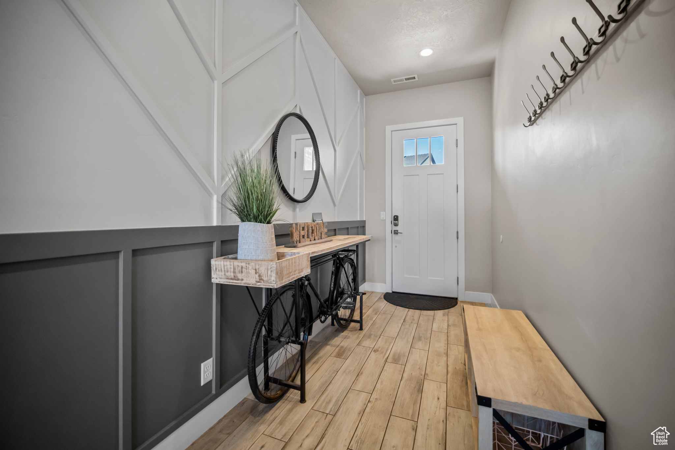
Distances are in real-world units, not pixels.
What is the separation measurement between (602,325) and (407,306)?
255 cm

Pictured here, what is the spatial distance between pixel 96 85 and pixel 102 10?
259 mm

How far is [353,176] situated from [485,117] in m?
1.79

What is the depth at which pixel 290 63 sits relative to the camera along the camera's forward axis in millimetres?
2186

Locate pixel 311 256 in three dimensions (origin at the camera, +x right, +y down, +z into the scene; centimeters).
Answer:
(-15, 18, 166)

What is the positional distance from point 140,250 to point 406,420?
1479 mm

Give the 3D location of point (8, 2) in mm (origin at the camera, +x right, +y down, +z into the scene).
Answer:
(-883, -598, 769)

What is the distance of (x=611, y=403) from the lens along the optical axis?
0.82 metres

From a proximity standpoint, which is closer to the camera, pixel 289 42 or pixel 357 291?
pixel 289 42

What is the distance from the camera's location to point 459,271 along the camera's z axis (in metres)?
3.66

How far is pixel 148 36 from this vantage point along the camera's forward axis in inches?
44.4

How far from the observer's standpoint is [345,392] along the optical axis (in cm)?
170

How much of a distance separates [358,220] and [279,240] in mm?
1939

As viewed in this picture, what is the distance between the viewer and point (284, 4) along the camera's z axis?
2115 mm

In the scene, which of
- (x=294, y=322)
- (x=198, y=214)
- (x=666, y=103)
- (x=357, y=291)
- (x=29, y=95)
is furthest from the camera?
(x=357, y=291)

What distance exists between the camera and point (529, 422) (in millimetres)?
1247

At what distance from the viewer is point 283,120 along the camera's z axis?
2.03 m

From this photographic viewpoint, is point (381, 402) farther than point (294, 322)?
No

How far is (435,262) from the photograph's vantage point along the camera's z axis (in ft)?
12.4

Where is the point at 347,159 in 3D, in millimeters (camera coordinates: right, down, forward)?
(125, -794, 3453)

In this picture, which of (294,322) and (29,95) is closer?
(29,95)

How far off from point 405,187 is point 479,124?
1171 millimetres

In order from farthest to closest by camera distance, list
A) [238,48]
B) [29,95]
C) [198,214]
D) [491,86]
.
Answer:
[491,86]
[238,48]
[198,214]
[29,95]
